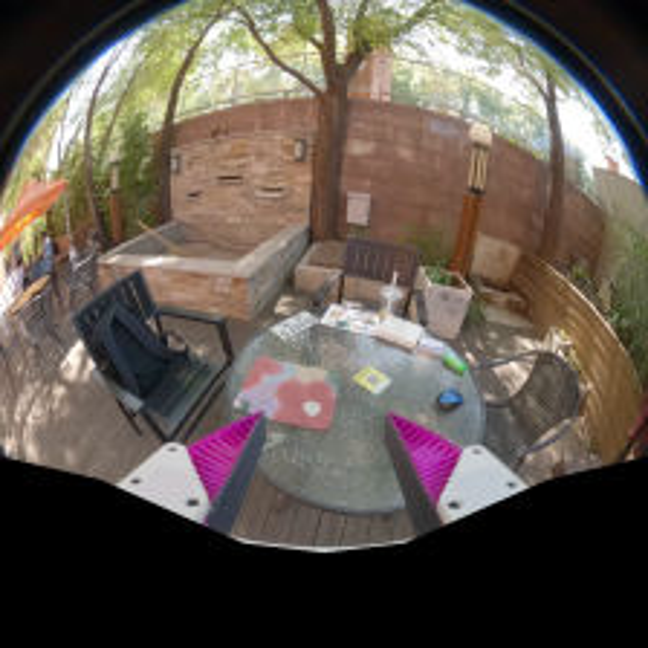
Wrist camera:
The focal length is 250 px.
### Is pixel [273, 310] nearer the camera than pixel [371, 250], or is it the reverse?
pixel [371, 250]

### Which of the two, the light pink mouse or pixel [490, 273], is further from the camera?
I don't see a light pink mouse.

### Give a pixel on a small dark mouse, and its distance along the optical axis in metres.
[449, 397], 0.6 meters

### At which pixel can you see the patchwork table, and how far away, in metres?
I can't spot any patchwork table.

